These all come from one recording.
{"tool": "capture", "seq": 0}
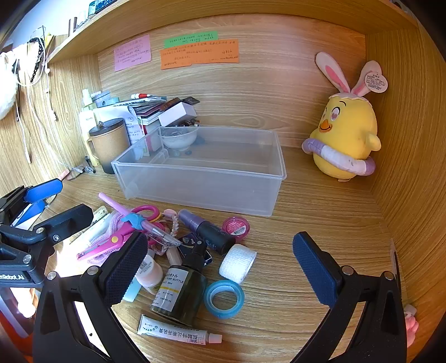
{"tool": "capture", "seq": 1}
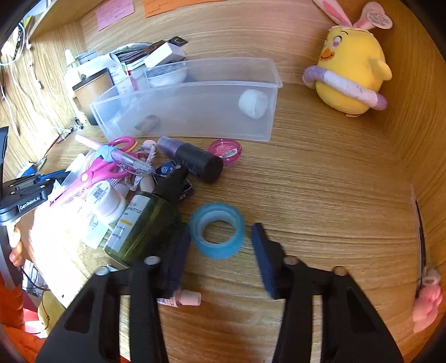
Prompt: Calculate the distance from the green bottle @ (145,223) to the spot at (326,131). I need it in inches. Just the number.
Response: 9.7

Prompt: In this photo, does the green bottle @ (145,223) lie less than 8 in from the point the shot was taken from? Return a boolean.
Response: true

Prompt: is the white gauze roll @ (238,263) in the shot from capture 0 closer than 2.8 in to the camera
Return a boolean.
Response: false

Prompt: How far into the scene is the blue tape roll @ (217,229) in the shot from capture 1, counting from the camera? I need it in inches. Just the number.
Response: 5.2

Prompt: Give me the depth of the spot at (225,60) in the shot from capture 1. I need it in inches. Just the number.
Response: 9.5

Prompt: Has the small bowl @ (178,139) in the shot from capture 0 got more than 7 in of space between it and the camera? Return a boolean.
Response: true

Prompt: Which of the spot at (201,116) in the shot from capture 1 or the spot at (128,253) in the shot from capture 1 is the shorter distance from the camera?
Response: spot at (128,253) in the shot from capture 1

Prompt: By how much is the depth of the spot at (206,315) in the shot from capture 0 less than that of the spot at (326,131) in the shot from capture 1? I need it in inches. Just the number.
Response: 2.7

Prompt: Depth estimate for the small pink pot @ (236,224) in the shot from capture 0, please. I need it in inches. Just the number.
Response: 8.6

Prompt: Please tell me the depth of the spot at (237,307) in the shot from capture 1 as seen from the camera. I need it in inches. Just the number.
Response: 3.7

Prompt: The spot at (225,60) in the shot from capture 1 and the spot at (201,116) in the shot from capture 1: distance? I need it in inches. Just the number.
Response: 6.0

